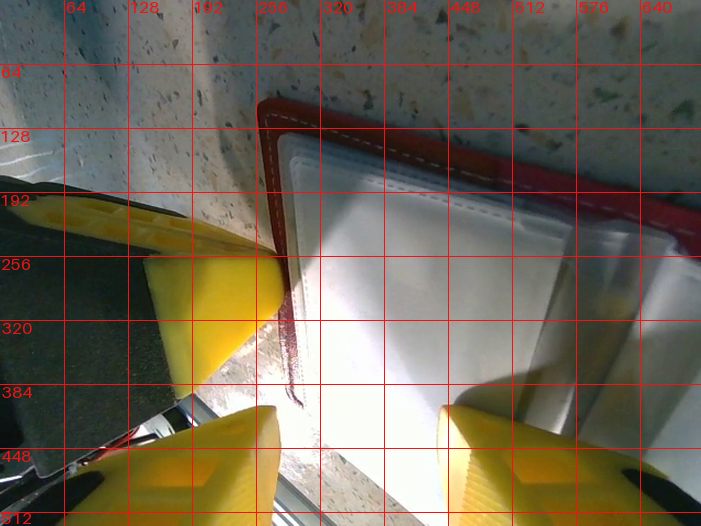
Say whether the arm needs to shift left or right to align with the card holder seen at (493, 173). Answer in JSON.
{"answer": "right"}
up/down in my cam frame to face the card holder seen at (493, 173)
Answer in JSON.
{"answer": "up"}
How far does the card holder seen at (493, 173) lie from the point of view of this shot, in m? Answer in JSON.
{"answer_m": 0.067}
